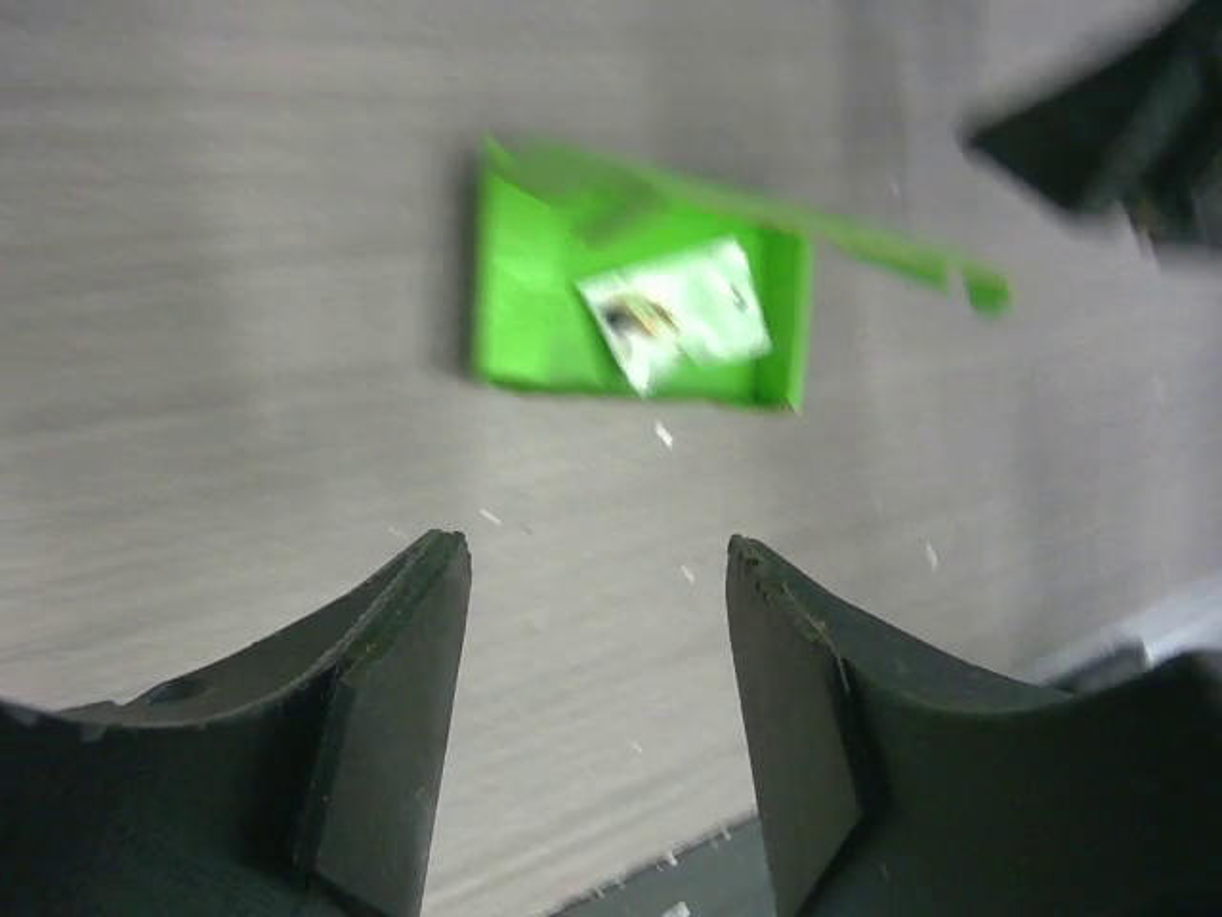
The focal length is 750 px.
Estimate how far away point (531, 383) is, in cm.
27.6
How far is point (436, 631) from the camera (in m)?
0.122
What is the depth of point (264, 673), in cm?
8.1
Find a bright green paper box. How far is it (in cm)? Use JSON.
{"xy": [569, 214], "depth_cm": 27.5}
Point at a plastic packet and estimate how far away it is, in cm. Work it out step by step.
Pixel: (690, 304)
Edge pixels: (658, 259), (691, 359)
Size in pixels = √((691 - 658)² + (359 - 259)²) = 105 px
Physical size ≈ 4.2 cm
Distance = focal length × physical size / size in pixels = 750 × 4.2 / 105 = 30.0 cm
